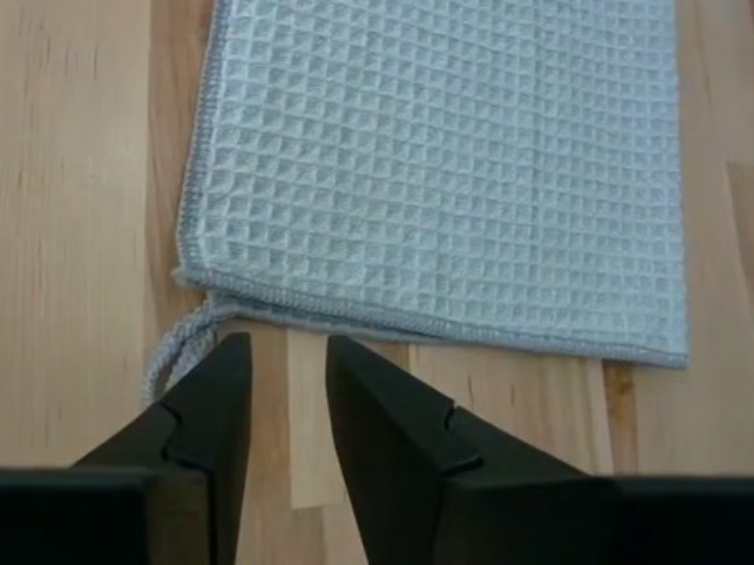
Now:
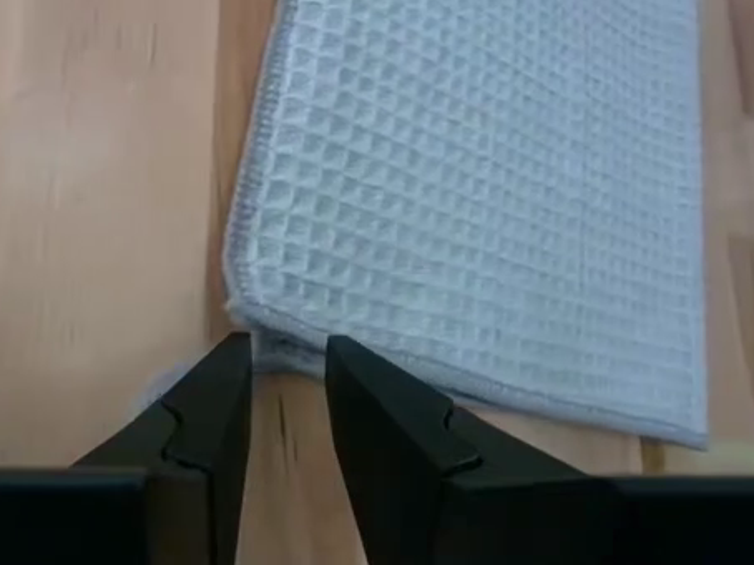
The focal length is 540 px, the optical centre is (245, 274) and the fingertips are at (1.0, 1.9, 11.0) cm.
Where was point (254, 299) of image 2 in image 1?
[201, 265]
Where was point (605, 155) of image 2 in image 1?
[561, 101]
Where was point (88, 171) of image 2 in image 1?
[48, 166]
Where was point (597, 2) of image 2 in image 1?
out of view
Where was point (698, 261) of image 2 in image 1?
[677, 190]
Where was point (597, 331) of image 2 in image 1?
[554, 267]
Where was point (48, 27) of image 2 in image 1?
[12, 60]
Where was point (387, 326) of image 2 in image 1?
[327, 278]
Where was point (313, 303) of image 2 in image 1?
[256, 263]
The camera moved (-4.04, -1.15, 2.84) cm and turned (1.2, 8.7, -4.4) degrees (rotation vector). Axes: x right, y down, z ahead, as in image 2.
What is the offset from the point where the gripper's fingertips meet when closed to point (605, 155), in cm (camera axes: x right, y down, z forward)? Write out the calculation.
Match in image 1: (561, 101)
Lens distortion: small
With the camera's turn undone = (561, 101) rotated by (-1.2, -8.7, 4.4) degrees = (468, 145)
Shift in x = 468 - 605 = -137 px
Pixels from centre = 468 - 245 = 223 px
Depth = (focal length * move right - pixels from centre * move ahead) / shift = (540 * (-4.04) - 223 * 2.84) / (-137) = (-2181.6 - 633.32) / (-137) = -2814.92 / (-137) = 20.5 cm
Right of the camera: about 13.8 cm
Down from the camera: about -4.6 cm
Offset = (right, down, depth) - fingertips = (13.8, -4.6, 20.5) - (1.0, 1.9, 11.0) = (12.8, -6.5, 9.5) cm
Would the fingertips close on that exact spot? no
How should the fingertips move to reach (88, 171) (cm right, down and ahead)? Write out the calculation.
Match in image 1: (48, 166)
Lens distortion: small
With the camera's turn undone = (48, 166) rotated by (-1.2, -8.7, 4.4) degrees = (-41, 152)
Shift in x = -41 - 88 = -129 px
Pixels from centre = -41 - 245 = -286 px
Depth = (focal length * move right - pixels from centre * move ahead) / shift = (540 * (-4.04) - (-286) * 2.84) / (-129) = (-2181.6 - (-812.24)) / (-129) = -1369.36 / (-129) = 10.6 cm
Right of the camera = (x - centre x) * depth / focal length = (88 - 245) * 10.6 / 540 = -3.1 cm
Down from the camera = (y - centre y) * depth / focal length = (171 - 274) * 10.6 / 540 = -2.0 cm
Offset = (right, down, depth) - fingertips = (-3.1, -2.0, 10.6) - (1.0, 1.9, 11.0) = (-4.1, -3.9, -0.4) cm
Would the fingertips close on that exact spot? no
